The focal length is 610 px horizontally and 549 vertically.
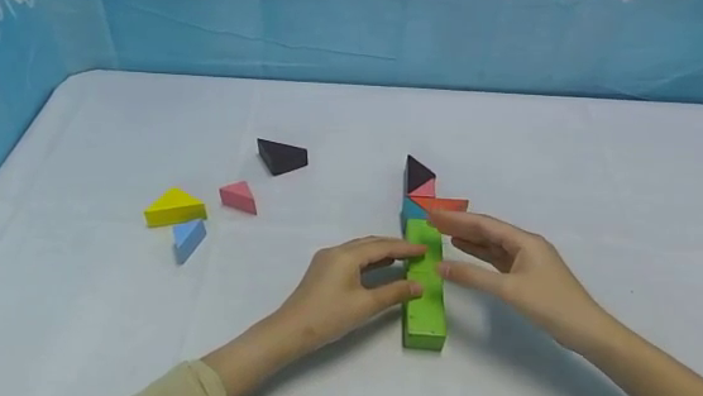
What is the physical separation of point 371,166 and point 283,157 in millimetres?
93

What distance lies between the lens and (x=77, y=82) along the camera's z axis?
0.739 m

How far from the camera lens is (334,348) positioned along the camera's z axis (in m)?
0.528

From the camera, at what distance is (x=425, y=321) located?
51.3 centimetres

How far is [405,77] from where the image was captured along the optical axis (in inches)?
30.44

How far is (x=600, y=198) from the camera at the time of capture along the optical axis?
0.621 meters

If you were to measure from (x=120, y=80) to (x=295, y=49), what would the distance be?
9.08 inches

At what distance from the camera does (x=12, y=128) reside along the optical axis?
652 millimetres

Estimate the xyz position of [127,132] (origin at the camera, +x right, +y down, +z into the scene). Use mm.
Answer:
(-256, -81, 674)

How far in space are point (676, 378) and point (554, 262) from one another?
0.334 feet

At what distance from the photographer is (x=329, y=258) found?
1.648 ft

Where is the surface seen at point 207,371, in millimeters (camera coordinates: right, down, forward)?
(-101, 132, 442)

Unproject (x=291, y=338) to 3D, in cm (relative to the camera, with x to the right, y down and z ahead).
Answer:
(-4.5, 11.2, 46.9)

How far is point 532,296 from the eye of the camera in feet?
1.496

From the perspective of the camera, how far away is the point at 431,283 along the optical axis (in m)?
0.536
